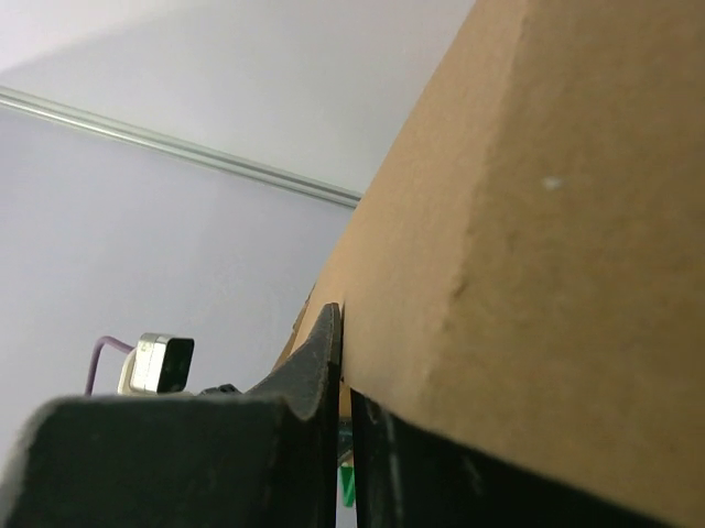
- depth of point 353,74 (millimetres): 589
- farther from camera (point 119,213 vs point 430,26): point 119,213
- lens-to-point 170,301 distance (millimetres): 814
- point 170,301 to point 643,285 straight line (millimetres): 854
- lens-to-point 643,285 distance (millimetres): 51
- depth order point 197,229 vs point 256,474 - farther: point 197,229
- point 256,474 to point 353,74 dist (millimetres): 623
